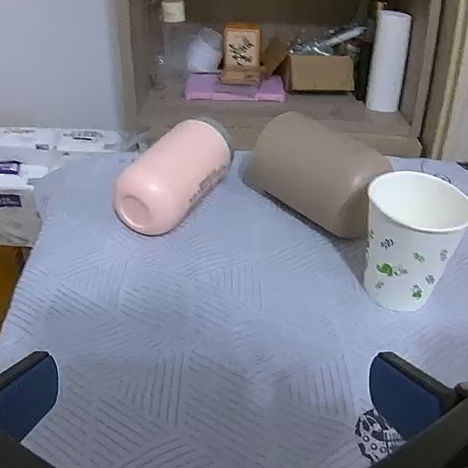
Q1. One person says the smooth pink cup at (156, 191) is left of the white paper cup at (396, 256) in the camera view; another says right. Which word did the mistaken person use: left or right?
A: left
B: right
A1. B

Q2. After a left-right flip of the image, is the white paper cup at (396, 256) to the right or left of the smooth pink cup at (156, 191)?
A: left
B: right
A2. A

